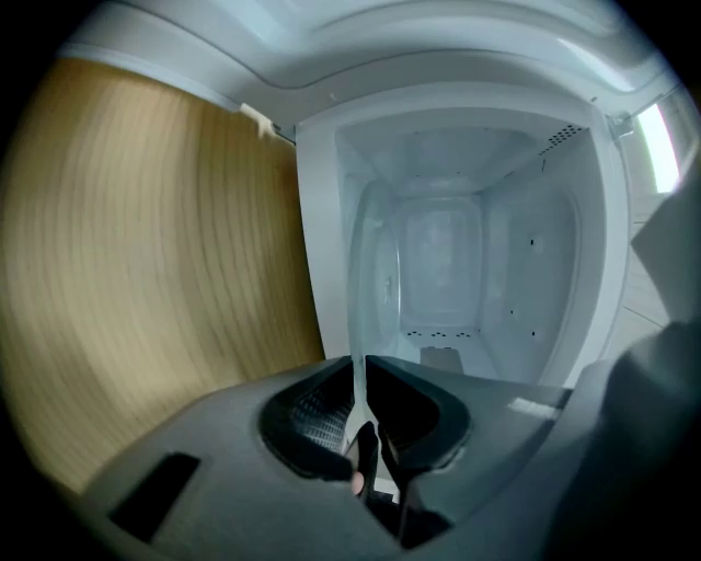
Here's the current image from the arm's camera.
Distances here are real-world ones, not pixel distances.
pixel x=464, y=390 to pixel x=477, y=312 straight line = 32.0cm
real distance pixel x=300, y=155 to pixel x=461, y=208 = 30.9cm
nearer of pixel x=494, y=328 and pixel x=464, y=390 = Pixel x=464, y=390
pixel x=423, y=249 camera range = 31.2cm
